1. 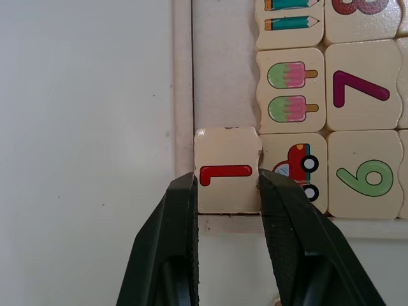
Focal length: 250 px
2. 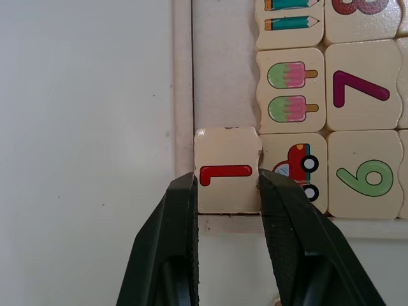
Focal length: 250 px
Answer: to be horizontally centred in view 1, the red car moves left.
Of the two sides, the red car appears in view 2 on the right.
